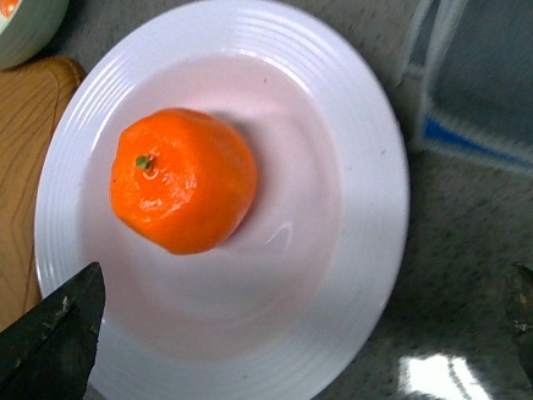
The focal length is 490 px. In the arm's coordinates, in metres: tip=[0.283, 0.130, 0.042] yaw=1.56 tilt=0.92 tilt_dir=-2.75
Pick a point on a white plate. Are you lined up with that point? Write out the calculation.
White plate: pixel (221, 338)
Where the gripper would land if lowered straight down: (410, 300)
Offset right in the image ≈ -0.087 m
Offset up in the image ≈ -0.019 m
Image right, in the arm's axes = (cos(yaw), sin(yaw)) = (cos(1.56), sin(1.56)) = (0.011, 1.000)
Image up, in the arm's axes = (-sin(yaw), cos(yaw)) = (-1.000, 0.011)
Move = offset right × image right + offset up × image up = -0.087 × (0.011, 1.000) + (-0.019) × (-1.000, 0.011) = (0.018, -0.087) m
Target = tip + move = (0.283, 0.130) + (0.018, -0.087) = (0.301, 0.043) m
Length of the move = √(0.018² + (-0.087)²) = 0.089 m
Lined up (within 0.02 m)? 0.089 ≥ 0.02, so no
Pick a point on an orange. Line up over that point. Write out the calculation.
Orange: pixel (183, 166)
Where the gripper would land if lowered straight down: (410, 300)
Offset right in the image ≈ -0.085 m
Offset up in the image ≈ 0.056 m
Image right, in the arm's axes = (cos(yaw), sin(yaw)) = (cos(1.56), sin(1.56)) = (0.011, 1.000)
Image up, in the arm's axes = (-sin(yaw), cos(yaw)) = (-1.000, 0.011)
Move = offset right × image right + offset up × image up = -0.085 × (0.011, 1.000) + 0.056 × (-1.000, 0.011) = (-0.057, -0.084) m
Target = tip + move = (0.283, 0.130) + (-0.057, -0.084) = (0.226, 0.046) m
Length of the move = √((-0.057)² + (-0.084)²) = 0.102 m
Lined up already (within 0.02 m)? 0.102 ≥ 0.02, so no
